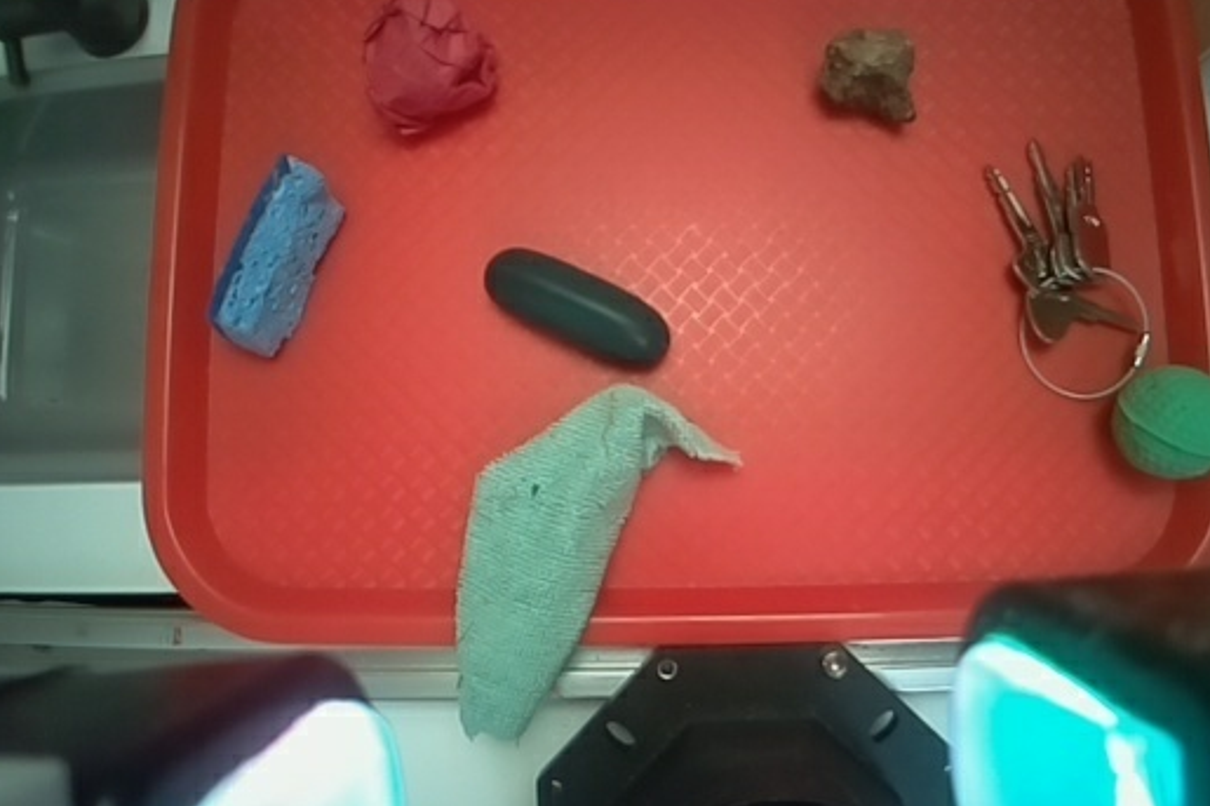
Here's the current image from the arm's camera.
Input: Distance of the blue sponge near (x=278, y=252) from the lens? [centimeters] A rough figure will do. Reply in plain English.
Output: The estimated depth of the blue sponge near (x=278, y=252) from the camera is 27 centimeters.
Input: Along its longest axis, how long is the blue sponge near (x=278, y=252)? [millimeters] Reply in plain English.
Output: Physically, the blue sponge near (x=278, y=252) is about 69 millimeters in length.
